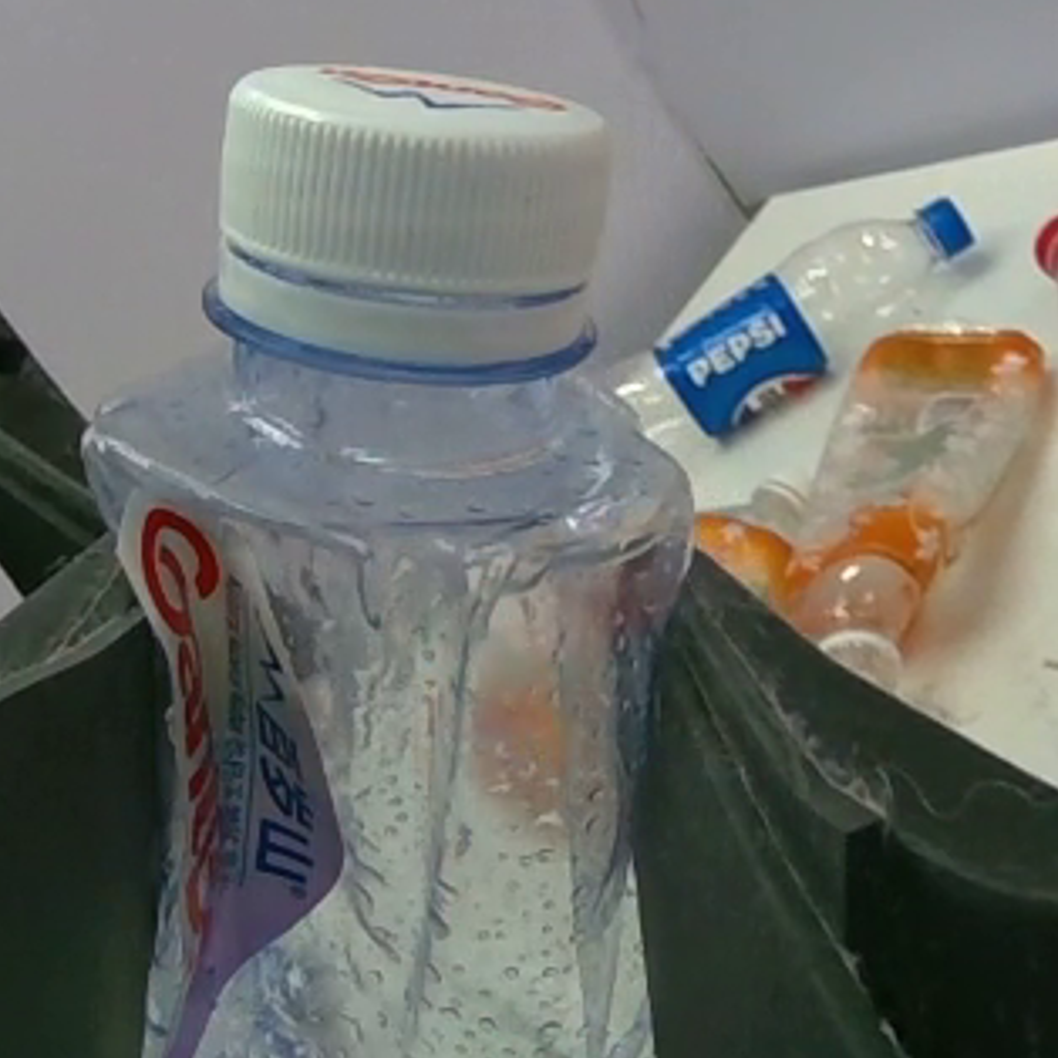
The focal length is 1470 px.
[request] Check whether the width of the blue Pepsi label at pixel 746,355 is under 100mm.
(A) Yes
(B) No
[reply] A
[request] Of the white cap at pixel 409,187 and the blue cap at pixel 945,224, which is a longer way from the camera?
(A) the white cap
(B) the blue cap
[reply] B
